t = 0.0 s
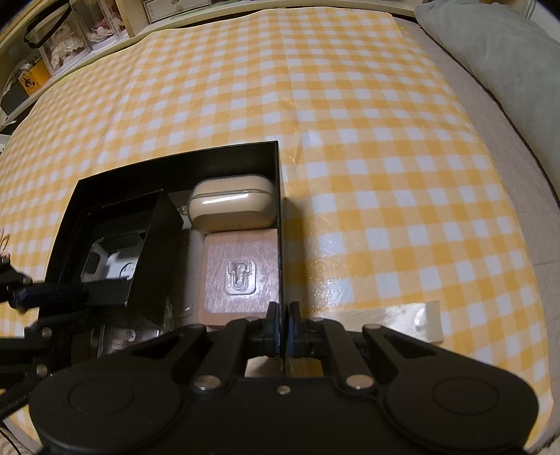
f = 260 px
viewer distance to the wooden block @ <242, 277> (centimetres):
18.5
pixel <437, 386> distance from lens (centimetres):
4.9
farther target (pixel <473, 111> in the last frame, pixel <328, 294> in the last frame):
pixel <473, 111> in the last frame
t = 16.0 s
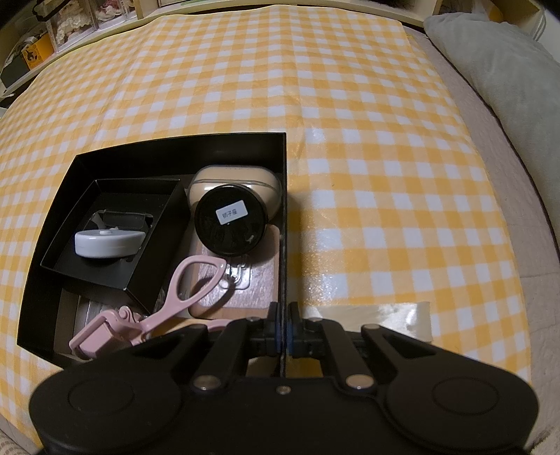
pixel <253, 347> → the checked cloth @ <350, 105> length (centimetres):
28.6
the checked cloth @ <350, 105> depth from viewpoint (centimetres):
27.3
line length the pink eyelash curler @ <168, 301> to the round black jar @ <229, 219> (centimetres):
6.6
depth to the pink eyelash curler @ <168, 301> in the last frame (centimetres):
14.8
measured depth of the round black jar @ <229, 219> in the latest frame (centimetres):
16.4
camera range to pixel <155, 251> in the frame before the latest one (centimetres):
16.1
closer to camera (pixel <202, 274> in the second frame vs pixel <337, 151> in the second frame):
pixel <202, 274> in the second frame
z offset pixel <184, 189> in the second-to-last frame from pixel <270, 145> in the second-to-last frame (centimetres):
3.4
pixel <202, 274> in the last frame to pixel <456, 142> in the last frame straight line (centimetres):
32.2
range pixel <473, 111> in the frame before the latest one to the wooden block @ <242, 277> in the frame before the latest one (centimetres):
38.2
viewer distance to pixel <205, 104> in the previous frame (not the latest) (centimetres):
28.9
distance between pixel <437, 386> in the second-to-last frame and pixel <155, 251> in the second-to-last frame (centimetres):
17.0
